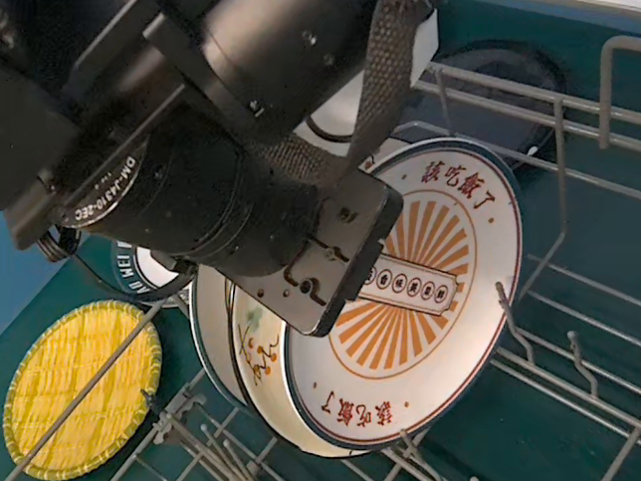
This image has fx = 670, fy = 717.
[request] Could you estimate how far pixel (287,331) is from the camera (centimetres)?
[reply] Roughly 39.4 cm.
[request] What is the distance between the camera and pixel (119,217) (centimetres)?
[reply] Roughly 19.7 cm.
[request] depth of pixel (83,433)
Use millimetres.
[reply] Roughly 591 mm.
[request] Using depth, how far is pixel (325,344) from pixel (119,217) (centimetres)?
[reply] Roughly 22.2 cm.
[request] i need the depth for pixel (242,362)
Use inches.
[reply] Roughly 15.8 in.
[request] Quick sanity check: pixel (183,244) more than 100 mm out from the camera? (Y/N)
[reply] Y.
